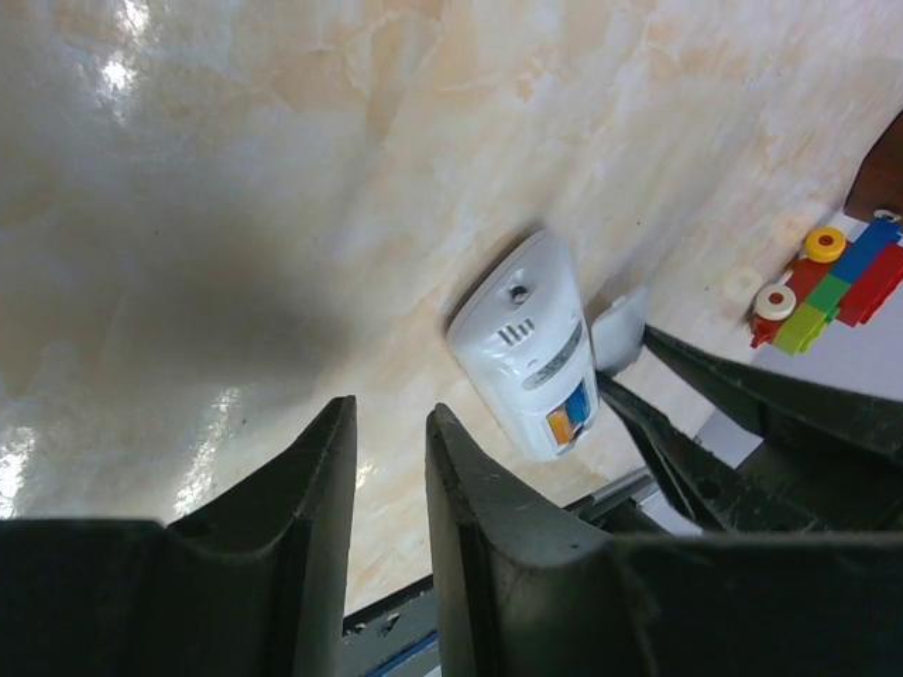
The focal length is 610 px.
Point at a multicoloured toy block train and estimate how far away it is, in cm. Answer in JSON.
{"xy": [828, 282], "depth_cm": 48.7}
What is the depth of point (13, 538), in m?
0.034
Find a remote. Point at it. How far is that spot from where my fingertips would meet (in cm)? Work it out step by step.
Where the fingertips would meet: at (386, 418), depth ≈ 14.9 cm
Remote: at (526, 349), depth ≈ 18.4 cm
Ahead = object depth - fingertip depth = 18.4 - 14.9 = 3.5 cm
Right of the fingertips ≈ 4.2 cm
Down from the fingertips ≈ -1.6 cm
Total distance = √(ahead² + right² + down²) = √(3.5² + 4.2² + (-1.6)²) = 5.7 cm
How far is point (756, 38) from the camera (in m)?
0.211
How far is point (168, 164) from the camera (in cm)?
9.3
